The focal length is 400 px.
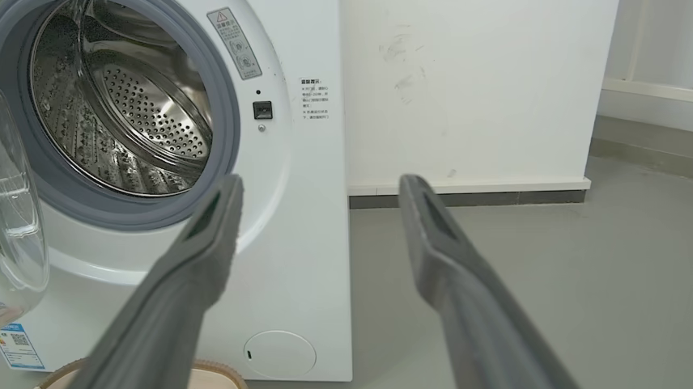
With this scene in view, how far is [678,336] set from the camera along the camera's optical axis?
0.78 m

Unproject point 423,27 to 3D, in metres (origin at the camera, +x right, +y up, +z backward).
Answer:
(0.185, 0.408, -0.968)

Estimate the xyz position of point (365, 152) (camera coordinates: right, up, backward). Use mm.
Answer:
(49, 118, -1115)

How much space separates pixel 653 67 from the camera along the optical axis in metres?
1.42

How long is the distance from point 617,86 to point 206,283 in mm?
1796

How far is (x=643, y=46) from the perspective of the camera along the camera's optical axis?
1417 millimetres

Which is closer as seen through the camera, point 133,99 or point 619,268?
point 133,99

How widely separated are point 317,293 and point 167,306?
1.722 ft

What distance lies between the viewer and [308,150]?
477 millimetres

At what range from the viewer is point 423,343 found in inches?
30.80

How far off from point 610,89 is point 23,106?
69.14 inches

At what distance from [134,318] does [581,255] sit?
1.11m

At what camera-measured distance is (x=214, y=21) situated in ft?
1.39

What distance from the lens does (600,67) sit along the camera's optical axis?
1025 mm

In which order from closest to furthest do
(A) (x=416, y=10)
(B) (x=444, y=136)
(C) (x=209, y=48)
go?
(C) (x=209, y=48), (A) (x=416, y=10), (B) (x=444, y=136)

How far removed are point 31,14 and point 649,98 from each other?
1828mm

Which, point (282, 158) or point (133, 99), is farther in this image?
point (133, 99)

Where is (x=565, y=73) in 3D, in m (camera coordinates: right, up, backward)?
(0.553, 0.309, -1.035)

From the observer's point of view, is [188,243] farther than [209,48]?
No

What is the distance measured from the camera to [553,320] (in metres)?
0.83

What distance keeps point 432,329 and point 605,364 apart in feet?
0.96

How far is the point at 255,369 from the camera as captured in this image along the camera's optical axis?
2.176ft

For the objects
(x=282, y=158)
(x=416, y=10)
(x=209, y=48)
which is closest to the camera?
(x=209, y=48)
